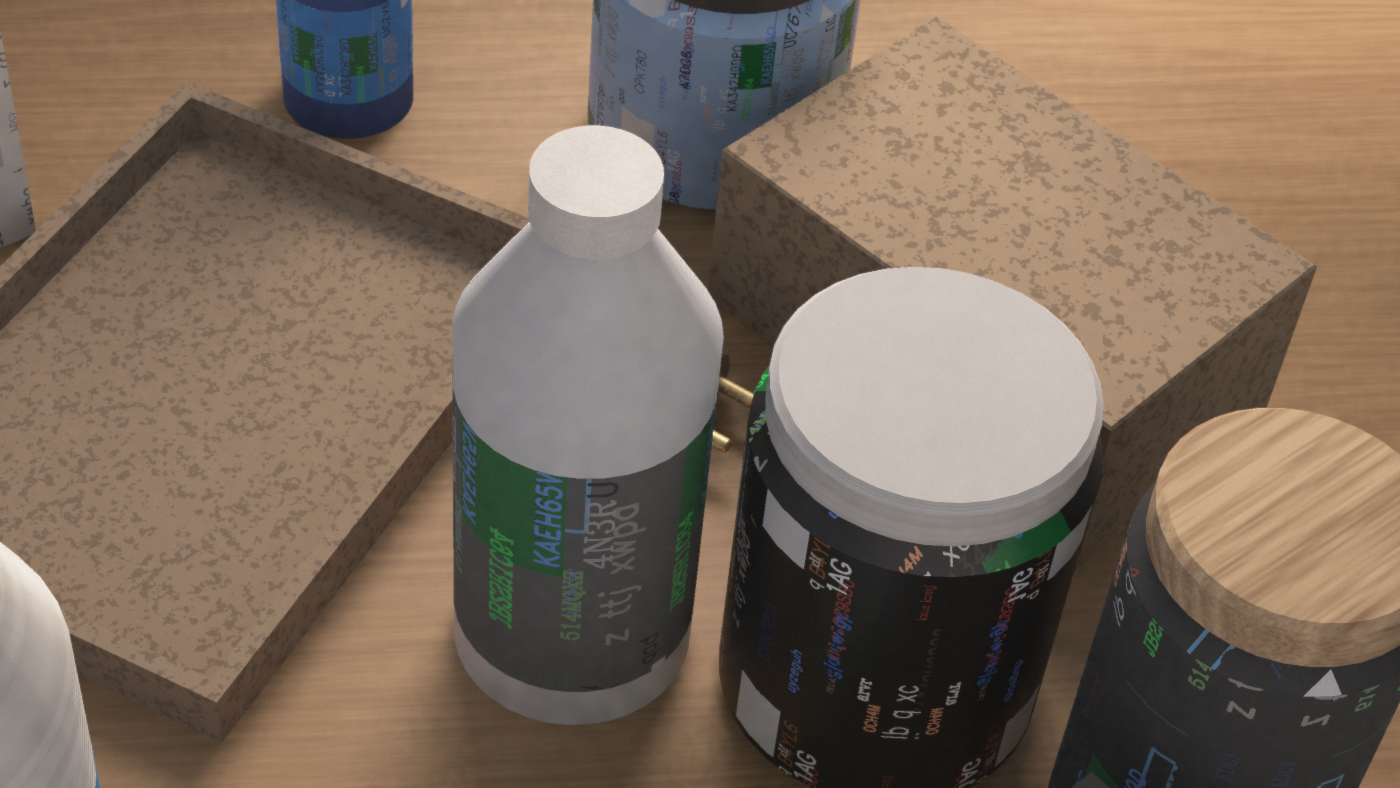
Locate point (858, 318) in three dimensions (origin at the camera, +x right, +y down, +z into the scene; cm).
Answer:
(3.8, -1.8, 59.2)

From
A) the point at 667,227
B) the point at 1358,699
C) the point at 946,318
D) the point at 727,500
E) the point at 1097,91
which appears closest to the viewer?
the point at 1358,699

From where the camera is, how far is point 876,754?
620mm

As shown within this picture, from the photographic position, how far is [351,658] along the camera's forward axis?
66.3 centimetres

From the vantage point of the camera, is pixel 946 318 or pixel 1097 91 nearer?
pixel 946 318

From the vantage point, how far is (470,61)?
830mm

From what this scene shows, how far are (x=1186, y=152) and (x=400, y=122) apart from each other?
0.261 meters

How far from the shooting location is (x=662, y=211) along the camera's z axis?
78.8 centimetres

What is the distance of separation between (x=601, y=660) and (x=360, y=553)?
0.088m

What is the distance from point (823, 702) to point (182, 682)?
16.4 centimetres

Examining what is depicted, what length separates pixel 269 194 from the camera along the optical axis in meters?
0.776

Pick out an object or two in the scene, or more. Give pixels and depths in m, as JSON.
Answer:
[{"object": "jar", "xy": [907, 529], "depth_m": 0.560}, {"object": "tray", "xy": [224, 391], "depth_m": 0.719}]

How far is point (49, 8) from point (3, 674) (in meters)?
0.471

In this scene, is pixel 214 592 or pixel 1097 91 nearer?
pixel 214 592

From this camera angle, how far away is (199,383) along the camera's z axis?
2.365 feet

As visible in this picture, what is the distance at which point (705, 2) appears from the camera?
0.726 metres

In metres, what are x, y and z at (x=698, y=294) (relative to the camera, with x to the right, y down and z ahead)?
(0.000, -0.023, 0.582)

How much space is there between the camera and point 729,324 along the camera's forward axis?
756 millimetres
